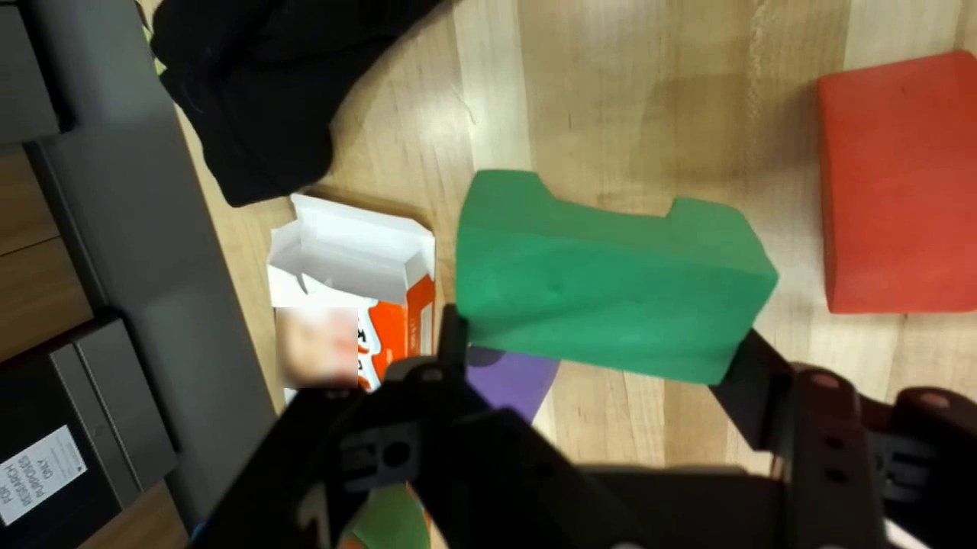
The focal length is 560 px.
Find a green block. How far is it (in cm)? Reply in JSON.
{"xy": [595, 287], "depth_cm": 13.6}
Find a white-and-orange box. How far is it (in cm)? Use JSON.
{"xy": [351, 258], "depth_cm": 28.0}
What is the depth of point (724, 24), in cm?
18.4
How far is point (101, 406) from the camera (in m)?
2.189
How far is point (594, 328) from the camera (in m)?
0.142
